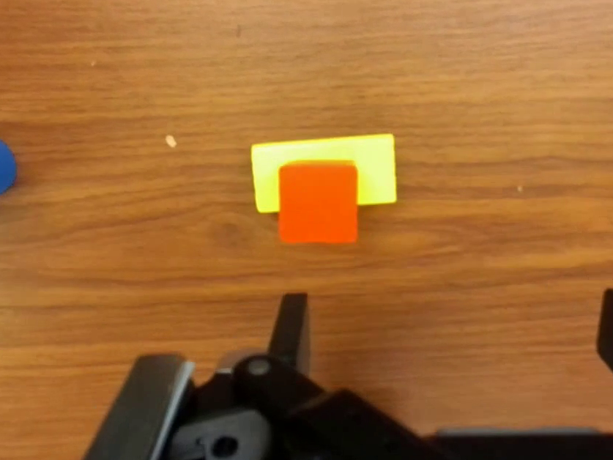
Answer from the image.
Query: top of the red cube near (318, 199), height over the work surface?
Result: 5.1 centimetres
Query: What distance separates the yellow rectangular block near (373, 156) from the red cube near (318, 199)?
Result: 3.5 centimetres
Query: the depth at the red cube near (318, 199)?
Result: 20.6 centimetres
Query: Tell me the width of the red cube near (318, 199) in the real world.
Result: 3.0 centimetres
